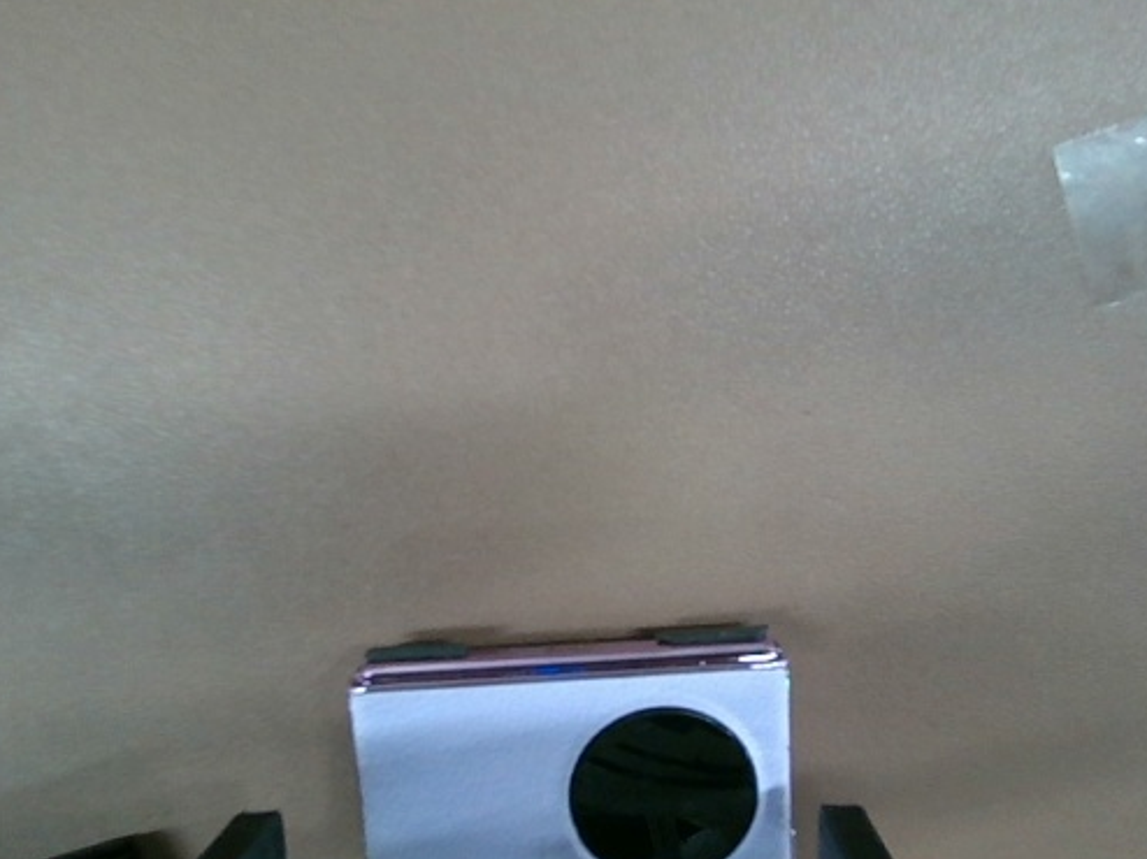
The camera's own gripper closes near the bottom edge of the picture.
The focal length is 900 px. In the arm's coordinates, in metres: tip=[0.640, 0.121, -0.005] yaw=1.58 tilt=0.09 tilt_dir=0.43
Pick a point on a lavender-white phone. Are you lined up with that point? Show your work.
Lavender-white phone: at (572, 848)
Going straight down, the gripper lands at: (556, 826)
Offset right in the picture ≈ 0.003 m
Offset up in the picture ≈ 0.002 m
Picture right, in the arm's axes = (cos(yaw), sin(yaw)) = (cos(1.58), sin(1.58)) = (-0.009, 1.000)
Picture up, in the arm's axes = (-sin(yaw), cos(yaw)) = (-1.000, -0.009)
Move = offset right × picture right + offset up × picture up = 0.003 × (-0.009, 1.000) + 0.002 × (-1.000, -0.009) = (-0.002, 0.003) m
New position = tip + move = (0.640, 0.121) + (-0.002, 0.003) = (0.638, 0.124) m
Distance to move = √((-0.002)² + 0.003²) = 0.004 m
Lined up (within 0.02 m)? 0.004 < 0.02, so yes
